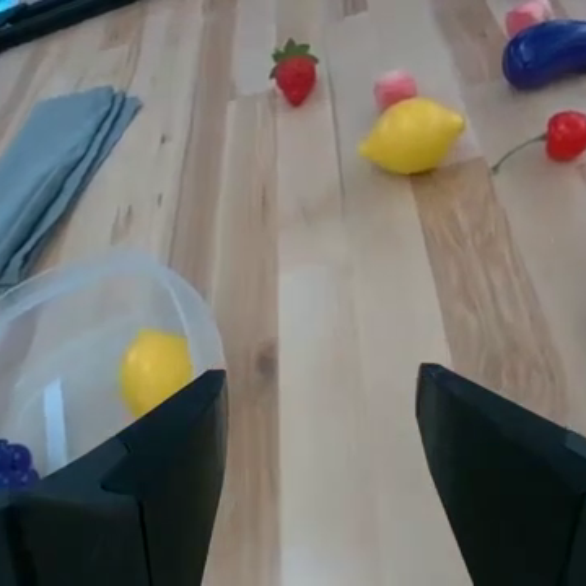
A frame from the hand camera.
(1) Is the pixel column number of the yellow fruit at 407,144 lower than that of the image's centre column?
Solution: no
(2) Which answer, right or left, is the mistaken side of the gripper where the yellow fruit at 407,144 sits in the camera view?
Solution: left
